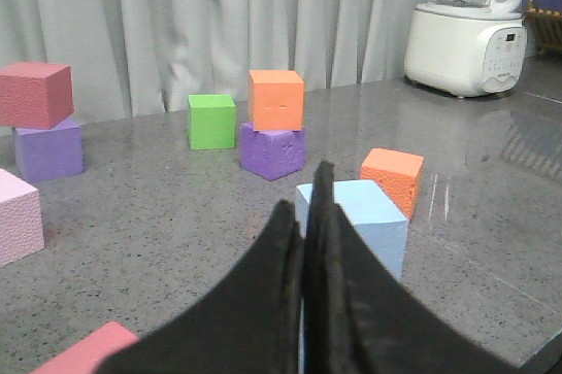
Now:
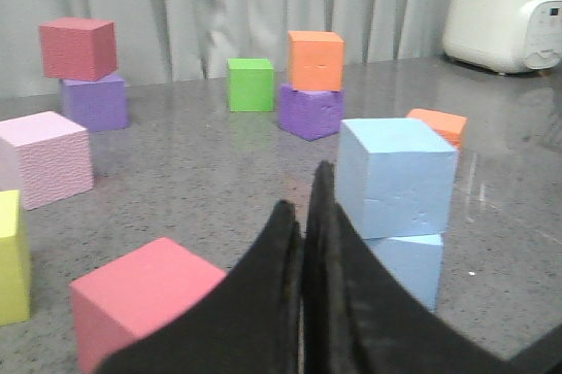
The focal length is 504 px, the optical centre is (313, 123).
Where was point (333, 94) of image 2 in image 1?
[294, 133]
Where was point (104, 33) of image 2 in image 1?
[59, 79]
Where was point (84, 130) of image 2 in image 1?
[35, 190]
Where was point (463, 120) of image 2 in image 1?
[420, 160]
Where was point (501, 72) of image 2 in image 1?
[460, 96]
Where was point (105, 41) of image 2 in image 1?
[60, 87]
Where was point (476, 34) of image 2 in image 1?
[437, 59]
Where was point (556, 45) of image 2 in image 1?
[512, 69]
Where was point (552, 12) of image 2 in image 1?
[508, 38]
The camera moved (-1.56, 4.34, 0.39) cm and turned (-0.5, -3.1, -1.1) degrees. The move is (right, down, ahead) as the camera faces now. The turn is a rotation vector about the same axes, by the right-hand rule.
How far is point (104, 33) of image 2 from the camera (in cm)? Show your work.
Match in image 1: (59, 79)
Lens distortion: small
Without the rotation = (59, 79) rotated by (0.5, 3.1, 1.1) degrees = (93, 71)
Disparity in y = 71 - 33 = 38 px
Pixels from centre = 71 - 123 = -52 px
Depth = (focal length * move down - pixels from centre * move ahead) / disparity = (504 * 4.34 - (-52) * 0.39) / 38 = (2187.36 - (-20.28)) / 38 = 2207.64 / 38 = 58.1 cm
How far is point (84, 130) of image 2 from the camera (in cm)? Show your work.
Match in image 1: (35, 190)
Lens distortion: small
Without the rotation = (35, 190) rotated by (0.5, 3.1, 1.1) degrees = (69, 179)
Disparity in y = 179 - 130 = 49 px
Pixels from centre = 179 - 123 = 56 px
Depth = (focal length * move down - pixels from centre * move ahead) / disparity = (504 * 4.34 - 56 * 0.39) / 49 = (2187.36 - 21.84) / 49 = 2165.52 / 49 = 44.2 cm
